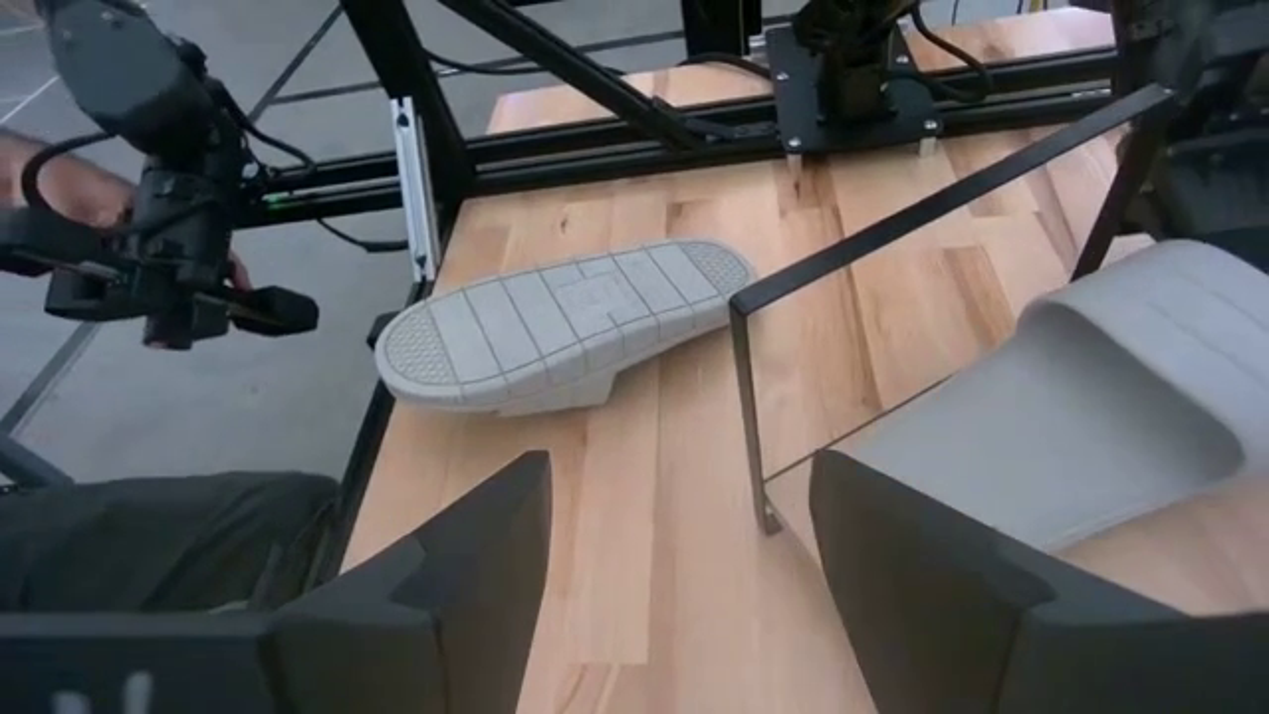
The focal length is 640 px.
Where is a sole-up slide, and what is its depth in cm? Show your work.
Position in the image: (566, 326)
Endpoints: (553, 266), (583, 406)
Size in the image = sqrt((583 - 553)**2 + (406 - 266)**2) = 143 px
True size ~ 9.5 cm
Distance = focal length * true size / size in the image = 640 * 9.5 / 143 = 42.5 cm
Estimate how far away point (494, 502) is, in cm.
8.2
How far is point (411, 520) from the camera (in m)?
0.405
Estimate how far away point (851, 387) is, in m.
0.403
